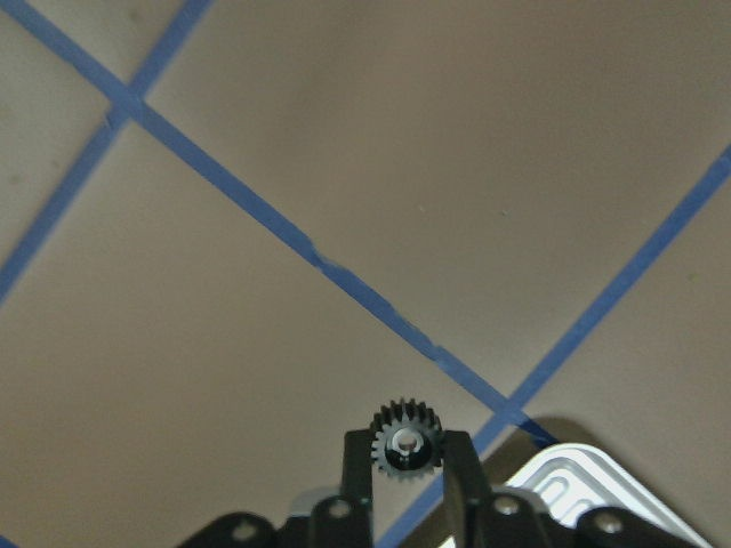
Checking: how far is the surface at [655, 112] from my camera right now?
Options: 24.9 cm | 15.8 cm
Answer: 24.9 cm
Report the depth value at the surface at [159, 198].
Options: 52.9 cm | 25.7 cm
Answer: 25.7 cm
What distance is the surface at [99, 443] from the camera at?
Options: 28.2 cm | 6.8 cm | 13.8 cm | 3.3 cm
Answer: 28.2 cm
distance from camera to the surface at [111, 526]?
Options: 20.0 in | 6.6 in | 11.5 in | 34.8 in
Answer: 11.5 in
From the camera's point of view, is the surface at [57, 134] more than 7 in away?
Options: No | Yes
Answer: Yes
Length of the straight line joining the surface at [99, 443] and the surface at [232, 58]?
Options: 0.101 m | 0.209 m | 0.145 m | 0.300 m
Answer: 0.209 m
